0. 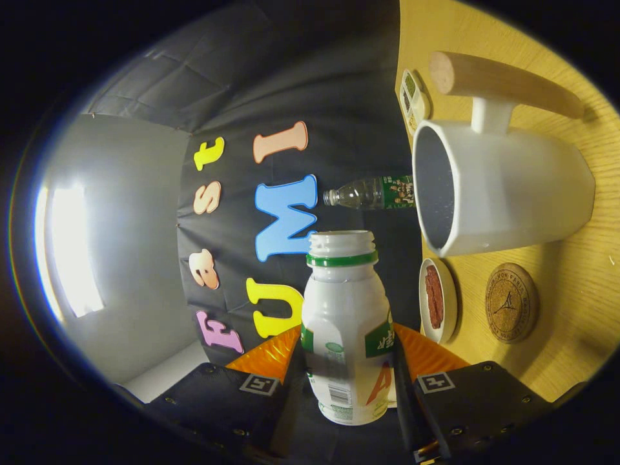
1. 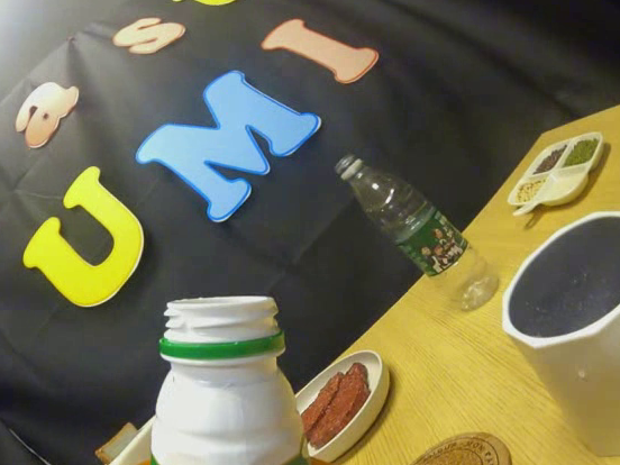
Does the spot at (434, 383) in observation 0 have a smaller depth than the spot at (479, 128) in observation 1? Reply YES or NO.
YES.
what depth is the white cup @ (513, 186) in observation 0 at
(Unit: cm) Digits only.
4.6
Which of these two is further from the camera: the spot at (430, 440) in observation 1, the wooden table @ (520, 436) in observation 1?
spot at (430, 440) in observation 1
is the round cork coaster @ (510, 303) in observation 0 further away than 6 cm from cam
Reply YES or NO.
YES.
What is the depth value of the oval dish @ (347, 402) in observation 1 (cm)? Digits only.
30.8
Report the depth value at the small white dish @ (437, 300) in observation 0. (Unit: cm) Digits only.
26.8
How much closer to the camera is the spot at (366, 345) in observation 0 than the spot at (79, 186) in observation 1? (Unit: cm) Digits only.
64.1
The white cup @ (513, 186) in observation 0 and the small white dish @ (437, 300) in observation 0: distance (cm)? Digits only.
29.0
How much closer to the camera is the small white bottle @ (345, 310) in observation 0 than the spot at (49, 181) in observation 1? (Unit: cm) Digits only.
64.4
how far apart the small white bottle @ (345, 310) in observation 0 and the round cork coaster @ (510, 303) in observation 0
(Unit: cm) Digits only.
13.5
